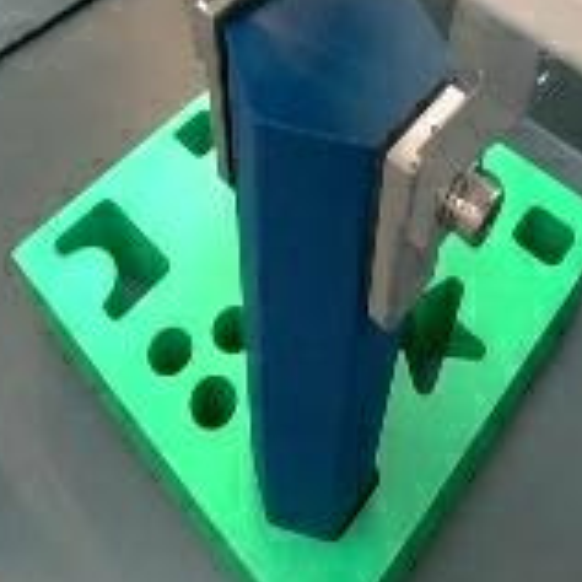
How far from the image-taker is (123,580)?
0.27m

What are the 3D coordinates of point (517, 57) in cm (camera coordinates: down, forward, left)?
(-2.7, 9.1, -3.5)

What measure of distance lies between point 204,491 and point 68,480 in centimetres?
9.9

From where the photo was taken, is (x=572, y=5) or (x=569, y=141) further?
(x=569, y=141)

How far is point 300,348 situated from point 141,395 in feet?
0.42

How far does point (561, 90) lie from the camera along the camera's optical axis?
1.277 ft

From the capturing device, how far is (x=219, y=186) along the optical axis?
325mm

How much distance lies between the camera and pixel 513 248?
0.963ft

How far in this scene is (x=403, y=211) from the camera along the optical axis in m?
0.12

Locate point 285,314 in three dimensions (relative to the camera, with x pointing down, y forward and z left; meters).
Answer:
(0.005, 0.147, 0.001)

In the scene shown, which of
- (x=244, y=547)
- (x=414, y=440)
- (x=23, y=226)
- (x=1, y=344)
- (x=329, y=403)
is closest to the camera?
(x=329, y=403)

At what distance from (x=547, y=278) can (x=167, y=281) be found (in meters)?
0.19

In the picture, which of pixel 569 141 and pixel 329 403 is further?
pixel 569 141

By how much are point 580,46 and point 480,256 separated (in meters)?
0.23

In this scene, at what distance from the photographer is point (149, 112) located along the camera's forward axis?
0.44m

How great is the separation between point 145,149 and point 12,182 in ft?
0.42

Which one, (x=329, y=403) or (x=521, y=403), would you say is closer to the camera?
(x=329, y=403)

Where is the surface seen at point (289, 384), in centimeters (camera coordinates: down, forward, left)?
(2.0, 16.4, 0.1)

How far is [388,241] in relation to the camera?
122 millimetres

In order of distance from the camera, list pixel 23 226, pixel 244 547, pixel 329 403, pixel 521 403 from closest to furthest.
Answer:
pixel 329 403
pixel 244 547
pixel 521 403
pixel 23 226

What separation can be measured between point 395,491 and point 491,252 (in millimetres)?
114

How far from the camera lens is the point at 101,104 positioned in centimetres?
44.6

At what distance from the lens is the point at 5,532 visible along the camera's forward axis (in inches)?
11.02
